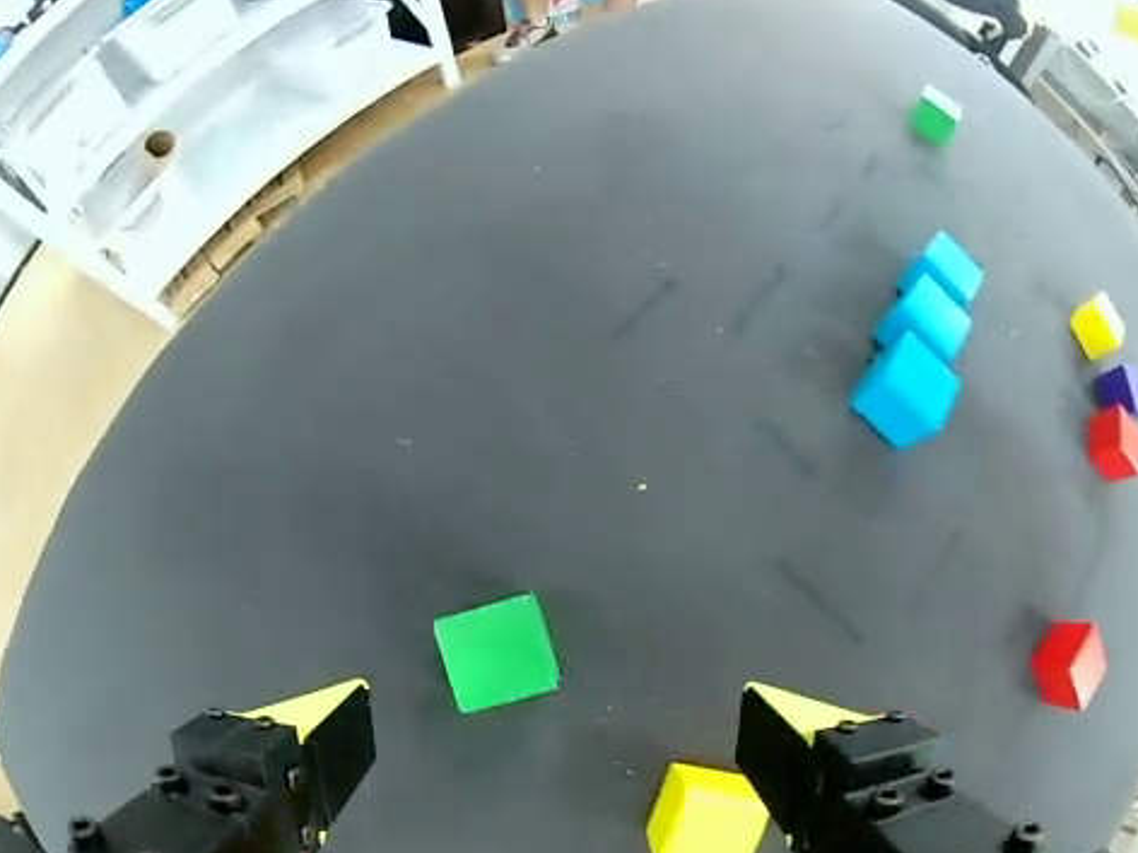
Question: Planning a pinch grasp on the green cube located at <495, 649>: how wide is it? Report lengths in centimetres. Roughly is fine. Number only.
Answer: 3

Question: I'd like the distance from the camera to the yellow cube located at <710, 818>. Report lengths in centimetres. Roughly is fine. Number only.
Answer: 13

